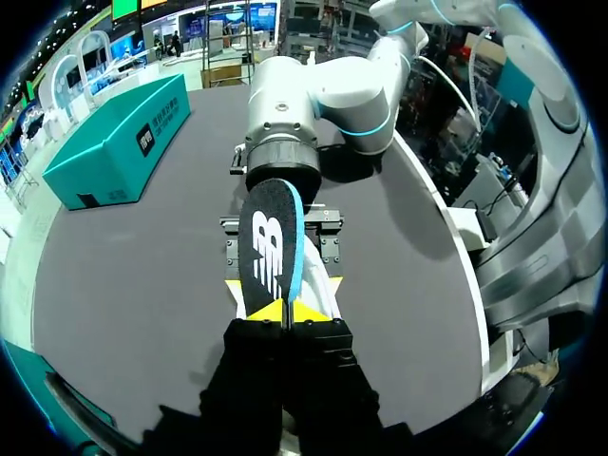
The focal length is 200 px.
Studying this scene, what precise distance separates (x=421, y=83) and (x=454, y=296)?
2687 mm

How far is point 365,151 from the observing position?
1.072 feet

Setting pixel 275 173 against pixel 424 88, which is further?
pixel 424 88

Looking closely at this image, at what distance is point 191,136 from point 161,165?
0.11 metres

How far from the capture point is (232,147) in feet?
1.27

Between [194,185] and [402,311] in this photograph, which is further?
[194,185]

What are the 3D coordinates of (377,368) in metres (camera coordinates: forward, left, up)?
(0.192, -0.100, -0.176)

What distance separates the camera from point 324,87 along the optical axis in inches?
8.69

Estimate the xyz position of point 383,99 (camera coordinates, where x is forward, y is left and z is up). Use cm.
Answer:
(22.2, -12.1, 18.0)

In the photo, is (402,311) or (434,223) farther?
(434,223)

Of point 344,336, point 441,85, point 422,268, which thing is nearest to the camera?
point 344,336

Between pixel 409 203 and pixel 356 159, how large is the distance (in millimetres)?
148

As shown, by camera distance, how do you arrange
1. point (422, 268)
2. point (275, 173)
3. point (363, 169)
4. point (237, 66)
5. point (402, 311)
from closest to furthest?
point (275, 173) → point (402, 311) → point (422, 268) → point (363, 169) → point (237, 66)

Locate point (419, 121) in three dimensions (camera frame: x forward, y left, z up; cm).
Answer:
(205.8, -163.8, 143.0)

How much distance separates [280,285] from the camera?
114mm

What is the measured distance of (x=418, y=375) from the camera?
18.1cm

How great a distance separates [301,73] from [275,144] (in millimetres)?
187

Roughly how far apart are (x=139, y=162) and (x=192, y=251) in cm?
21.8

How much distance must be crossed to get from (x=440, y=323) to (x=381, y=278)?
0.427 ft

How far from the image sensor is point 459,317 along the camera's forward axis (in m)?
0.23

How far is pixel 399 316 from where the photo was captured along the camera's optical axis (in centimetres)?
23.1

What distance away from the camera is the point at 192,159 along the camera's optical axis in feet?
1.18

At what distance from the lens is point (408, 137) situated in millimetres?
2017
